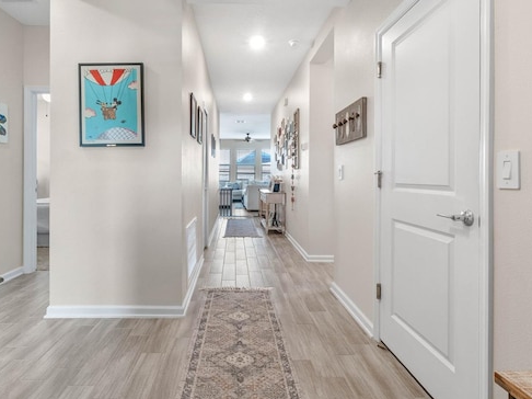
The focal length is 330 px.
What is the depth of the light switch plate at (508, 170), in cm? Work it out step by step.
Opposite edges: (508, 150), (508, 189)
Actual size ≈ 13.7 cm
Size in pixels = 189 − 150 = 39 px
Depth = focal length × actual size ÷ size in pixels = 330 × 13.7 ÷ 39 = 115.9 cm
